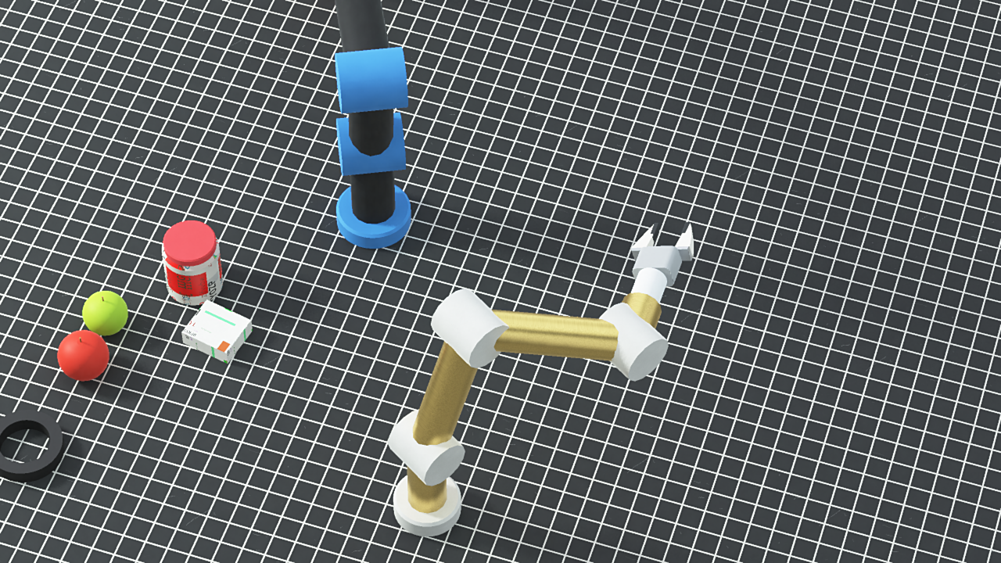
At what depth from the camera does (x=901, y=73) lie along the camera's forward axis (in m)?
4.504

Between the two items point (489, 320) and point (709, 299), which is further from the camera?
point (709, 299)

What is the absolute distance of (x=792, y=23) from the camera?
4.569m

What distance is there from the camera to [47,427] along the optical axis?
13.221 feet

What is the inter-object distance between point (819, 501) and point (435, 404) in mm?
623

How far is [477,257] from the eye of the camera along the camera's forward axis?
4.261m

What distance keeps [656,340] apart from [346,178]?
81.6 cm

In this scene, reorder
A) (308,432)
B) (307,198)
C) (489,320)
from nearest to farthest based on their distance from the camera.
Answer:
(489,320), (308,432), (307,198)

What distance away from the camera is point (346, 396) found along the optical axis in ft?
13.447

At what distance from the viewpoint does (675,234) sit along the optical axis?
429.3 centimetres

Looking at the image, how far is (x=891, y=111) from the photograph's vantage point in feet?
14.612

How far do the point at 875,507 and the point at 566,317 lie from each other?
597 mm

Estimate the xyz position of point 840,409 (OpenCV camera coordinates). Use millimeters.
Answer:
(510, 192, 4097)

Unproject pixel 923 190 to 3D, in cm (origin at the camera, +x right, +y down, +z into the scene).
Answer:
(67.4, -14.5, 435.4)

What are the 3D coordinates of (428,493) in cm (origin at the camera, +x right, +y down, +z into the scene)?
(-10.3, 30.3, 389.4)

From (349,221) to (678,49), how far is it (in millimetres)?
664

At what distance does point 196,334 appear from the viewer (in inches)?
162.59

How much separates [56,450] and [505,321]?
2.468ft

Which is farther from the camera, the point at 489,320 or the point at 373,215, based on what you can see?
the point at 373,215

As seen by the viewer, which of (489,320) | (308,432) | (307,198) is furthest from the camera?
(307,198)

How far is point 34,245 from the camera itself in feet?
13.989

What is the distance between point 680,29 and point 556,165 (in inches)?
14.34
